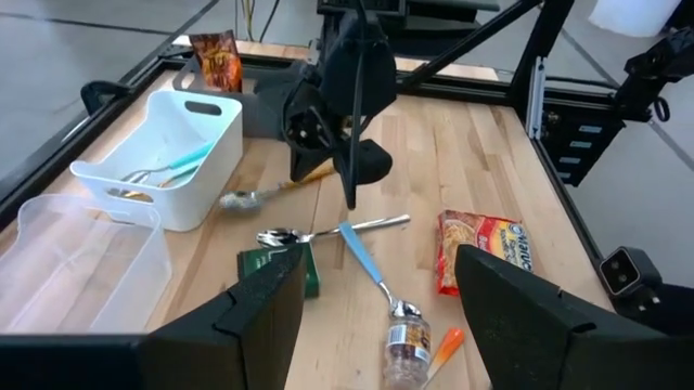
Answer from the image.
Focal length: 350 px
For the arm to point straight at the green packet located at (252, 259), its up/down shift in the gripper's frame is 135 millimeters down.
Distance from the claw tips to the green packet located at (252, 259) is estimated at 295 millimeters.
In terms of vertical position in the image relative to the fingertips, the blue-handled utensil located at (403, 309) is further down.
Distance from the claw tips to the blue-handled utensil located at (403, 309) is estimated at 285 millimeters.
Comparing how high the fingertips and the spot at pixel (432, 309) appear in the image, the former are higher.
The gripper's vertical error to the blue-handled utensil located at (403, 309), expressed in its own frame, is 183 millimeters down.
